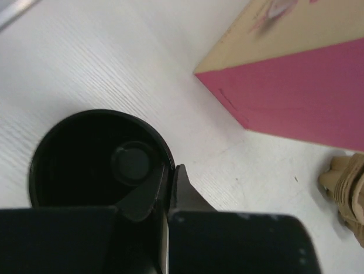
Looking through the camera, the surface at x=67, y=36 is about 21.1 cm away.
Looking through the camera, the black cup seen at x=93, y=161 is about 19.1 cm away.
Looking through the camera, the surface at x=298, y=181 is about 38.2 cm away.
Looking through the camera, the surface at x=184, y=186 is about 10.0 cm away.
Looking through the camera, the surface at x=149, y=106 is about 25.4 cm away.
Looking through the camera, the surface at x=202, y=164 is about 29.5 cm away.
